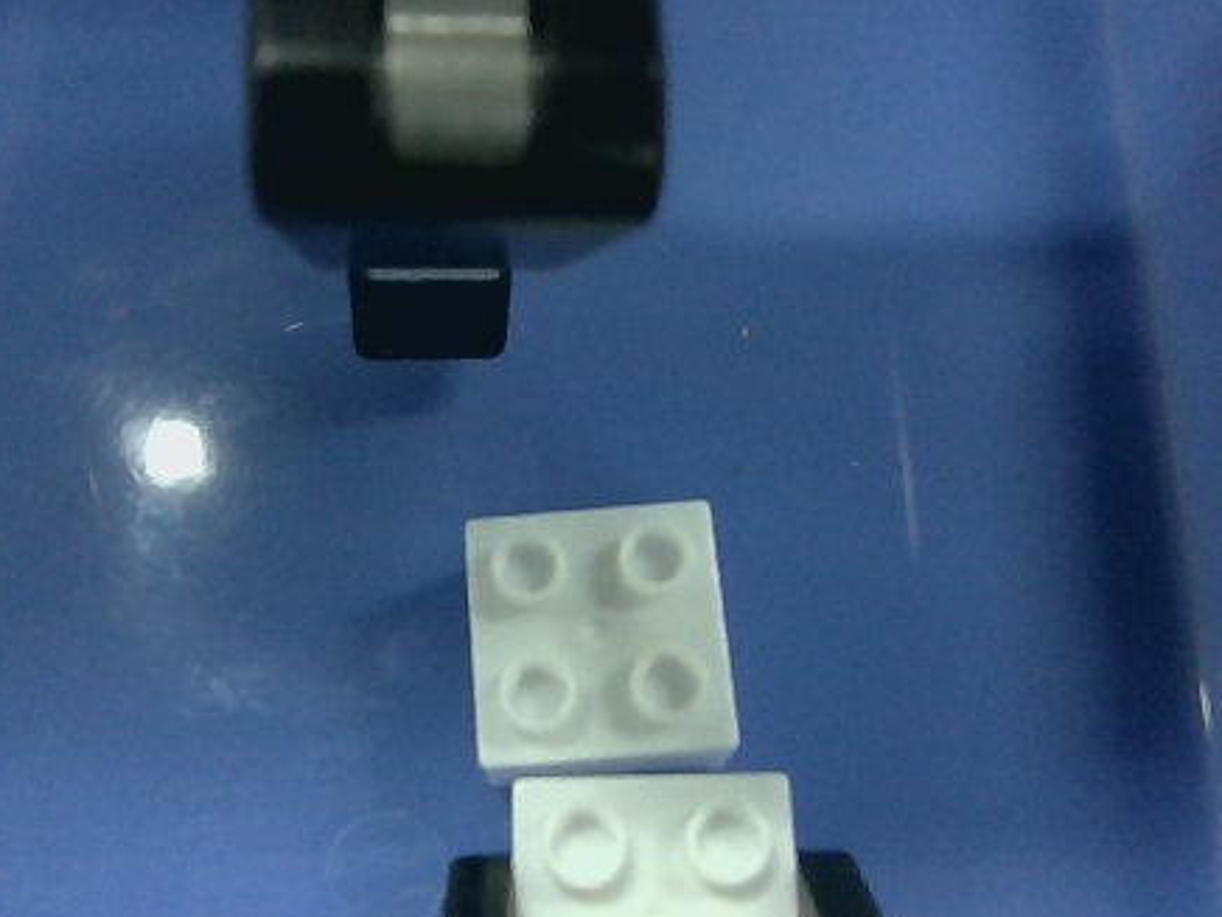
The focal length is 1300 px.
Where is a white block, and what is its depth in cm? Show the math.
Location: (595, 607)
Opposite edges: (473, 650), (725, 632)
Apparent size = sqrt((725 - 473)^2 + (650 - 632)^2) = 253 px
Real size: about 3.1 cm
Depth = focal length * real size / apparent size = 1300 * 3.1 / 253 = 15.9 cm
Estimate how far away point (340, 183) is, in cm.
8.5
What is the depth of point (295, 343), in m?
0.199
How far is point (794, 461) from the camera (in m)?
0.190
